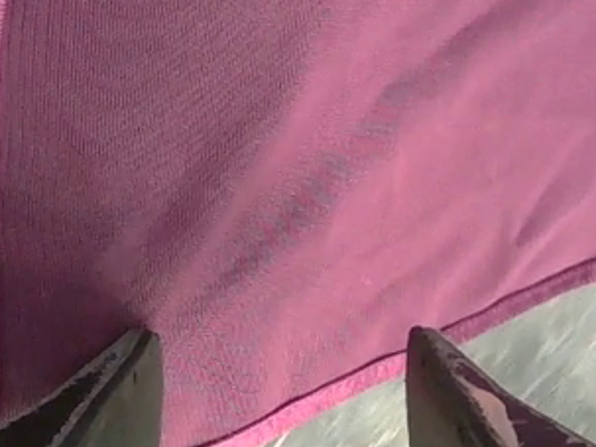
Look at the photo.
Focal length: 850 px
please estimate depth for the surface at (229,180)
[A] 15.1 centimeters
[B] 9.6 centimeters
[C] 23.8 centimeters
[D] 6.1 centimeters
A

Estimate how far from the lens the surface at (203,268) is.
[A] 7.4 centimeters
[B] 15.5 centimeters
B

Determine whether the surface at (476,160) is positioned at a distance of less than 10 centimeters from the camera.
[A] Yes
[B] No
B

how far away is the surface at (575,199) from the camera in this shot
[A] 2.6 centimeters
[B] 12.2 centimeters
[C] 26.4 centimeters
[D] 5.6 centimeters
C

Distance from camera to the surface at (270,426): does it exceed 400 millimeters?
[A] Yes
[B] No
B

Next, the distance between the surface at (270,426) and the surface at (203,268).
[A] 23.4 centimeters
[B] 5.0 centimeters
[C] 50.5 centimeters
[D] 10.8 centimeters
B

